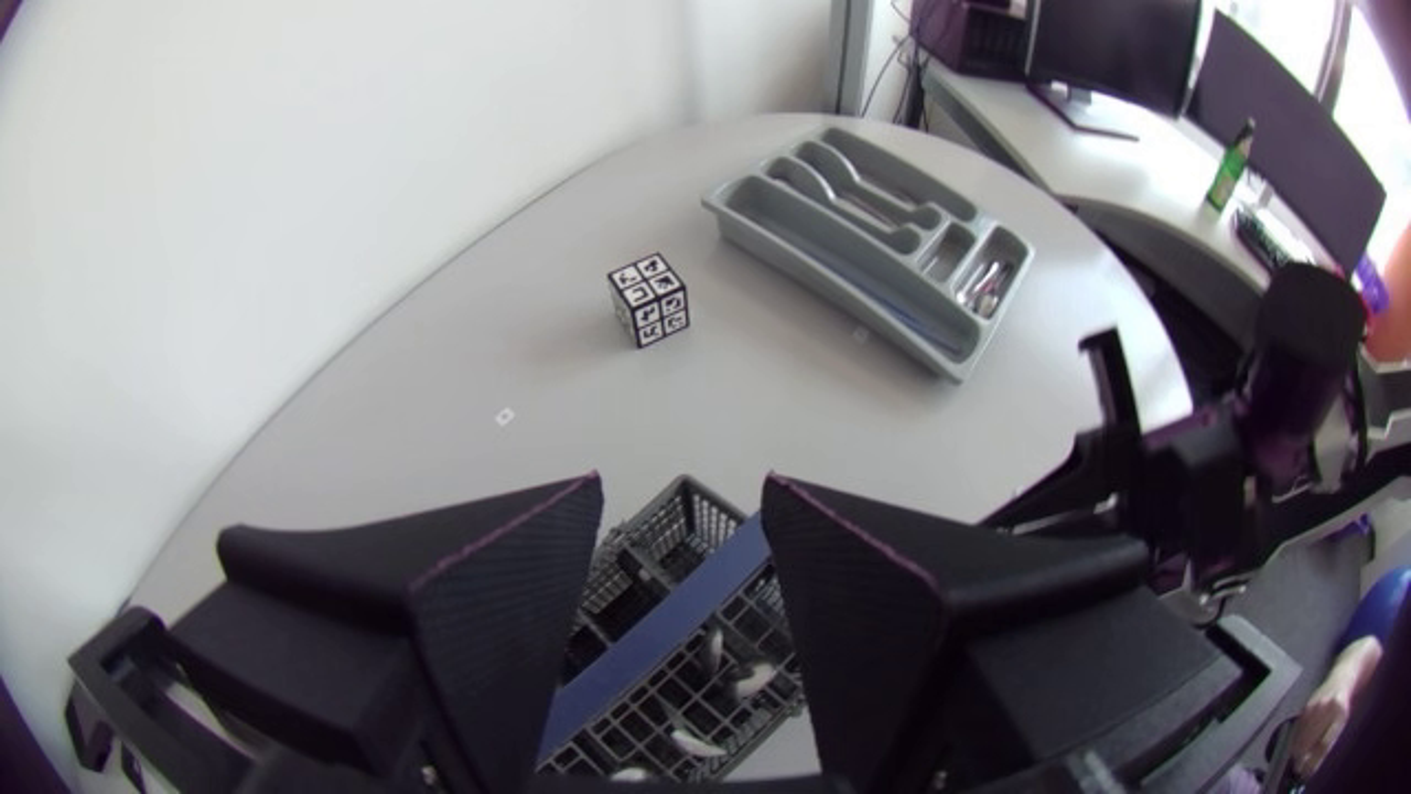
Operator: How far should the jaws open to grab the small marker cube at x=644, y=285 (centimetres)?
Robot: 6.9 centimeters
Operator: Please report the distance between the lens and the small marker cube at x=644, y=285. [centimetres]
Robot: 48.8 centimeters
